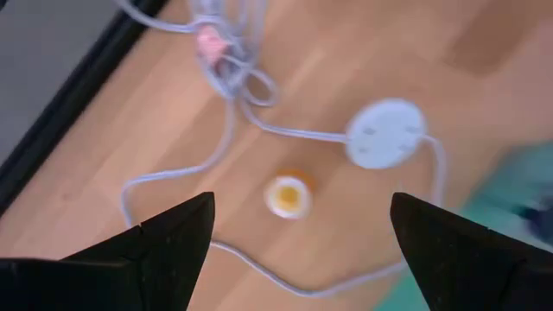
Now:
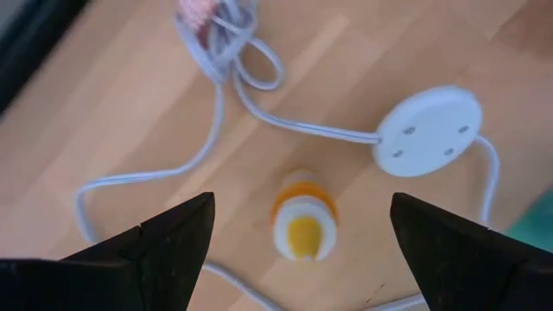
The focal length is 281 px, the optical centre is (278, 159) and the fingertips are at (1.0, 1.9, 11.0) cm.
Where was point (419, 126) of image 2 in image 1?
[376, 128]
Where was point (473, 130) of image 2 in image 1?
[418, 131]
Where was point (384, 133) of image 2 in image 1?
[351, 134]
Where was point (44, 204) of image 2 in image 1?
[95, 198]
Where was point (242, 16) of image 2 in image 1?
[244, 53]
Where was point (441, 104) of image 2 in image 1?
[389, 111]
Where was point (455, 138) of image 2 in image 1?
[405, 137]
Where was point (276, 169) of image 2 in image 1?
[274, 166]
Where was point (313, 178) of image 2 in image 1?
[303, 172]
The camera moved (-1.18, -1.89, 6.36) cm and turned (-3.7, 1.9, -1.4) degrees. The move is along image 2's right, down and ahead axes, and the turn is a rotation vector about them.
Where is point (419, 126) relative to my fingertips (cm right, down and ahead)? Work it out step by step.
Match in image 1: (376, 128)
Lens distortion: small
With the camera's turn undone = (376, 128) rotated by (3.7, -1.9, 1.4) degrees = (367, 112)
Parallax in x = 367 − 419 = -52 px
Pixels from centre = 367 − 278 = 89 px
Depth = (focal length × move right − pixels from centre × move ahead) ÷ parallax = (281 × (-1.18) − 89 × 6.36) ÷ (-52) = (-331.58 − 566.04) ÷ (-52) = -897.62 ÷ (-52) = 17.3 cm
Right of the camera = (x − centre x) × depth ÷ focal length = (419 − 278) × 17.3 ÷ 281 = 8.7 cm
Down from the camera = (y − centre y) × depth ÷ focal length = (126 − 159) × 17.3 ÷ 281 = -2.0 cm
Offset = (right, down, depth) − fingertips = (8.7, -2.0, 17.3) − (1.0, 1.9, 11.0) = (7.7, -3.9, 6.3) cm
Would closing now pinch that exact spot? no
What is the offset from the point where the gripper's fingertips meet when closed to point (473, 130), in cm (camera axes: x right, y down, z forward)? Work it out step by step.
Match in image 1: (418, 131)
Lens distortion: small
With the camera's turn undone = (418, 131) rotated by (3.7, -1.9, 1.4) degrees = (408, 116)
Parallax in x = 408 − 473 = -65 px
Pixels from centre = 408 − 278 = 130 px
Depth = (focal length × move right − pixels from centre × move ahead) ÷ parallax = (281 × (-1.18) − 130 × 6.36) ÷ (-65) = (-331.58 − 826.8) ÷ (-65) = -1158.38 ÷ (-65) = 17.8 cm
Right of the camera ≈ 12.5 cm
Down from the camera ≈ -1.8 cm
Offset = (right, down, depth) − fingertips = (12.5, -1.8, 17.8) − (1.0, 1.9, 11.0) = (11.5, -3.7, 6.8) cm
Would closing now pinch that exact spot? no
